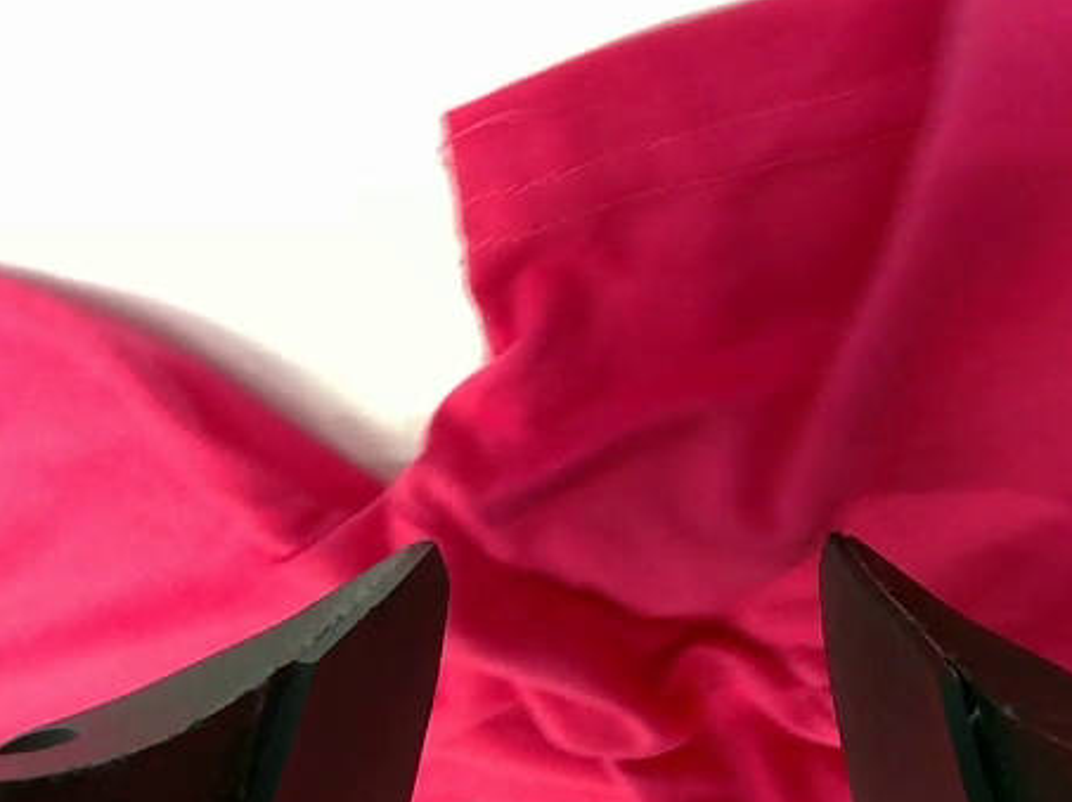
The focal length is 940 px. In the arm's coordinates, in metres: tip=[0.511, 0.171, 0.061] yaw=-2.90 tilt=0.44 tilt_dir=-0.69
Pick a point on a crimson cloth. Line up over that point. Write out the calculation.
Crimson cloth: at (995, 254)
Going straight down, the gripper lands at: (652, 518)
Error right in the picture ≈ 0.048 m
Error up in the picture ≈ 0.048 m
Picture right, in the arm's axes = (cos(yaw), sin(yaw)) = (cos(-2.90), sin(-2.90)) = (-0.971, -0.239)
Picture up, in the arm's axes = (-sin(yaw), cos(yaw)) = (0.239, -0.971)
Move = error right * picture right + error up * picture up = 0.048 * (-0.971, -0.239) + 0.048 * (0.239, -0.971) = (-0.035, -0.058) m
Goal = tip + move = (0.511, 0.171) + (-0.035, -0.058) = (0.476, 0.113) m
Length of the move = sqrt((-0.035)^2 + (-0.058)^2) = 0.068 m
Lined up to begin with (within 0.02 m)? 0.068 >= 0.02, so no
